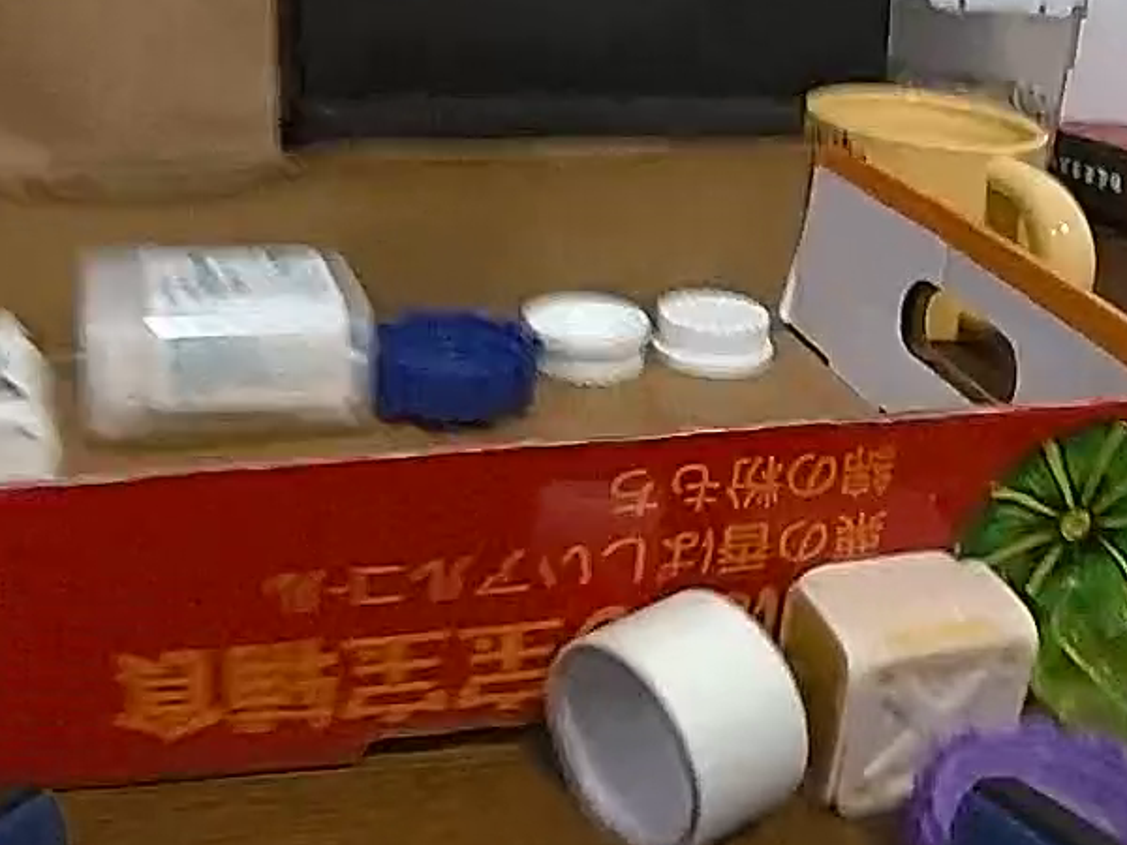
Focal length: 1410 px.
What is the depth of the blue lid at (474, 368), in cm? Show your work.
Physical span ≈ 4.8 cm
Edges: (374, 368), (536, 368)
Span in pixels = 536 - 374 = 162 px
Depth = focal length × physical span / span in pixels = 1410 × 4.8 / 162 = 41.8 cm
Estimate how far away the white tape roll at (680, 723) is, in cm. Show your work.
Physical span ≈ 4.2 cm
Edges: (624, 618), (732, 833)
Span in pixels = √((732 - 624)² + (833 - 618)²) = 241 px
Depth = focal length × physical span / span in pixels = 1410 × 4.2 / 241 = 24.6 cm
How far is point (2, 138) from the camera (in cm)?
57.8
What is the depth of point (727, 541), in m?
0.269
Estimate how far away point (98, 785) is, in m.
0.264
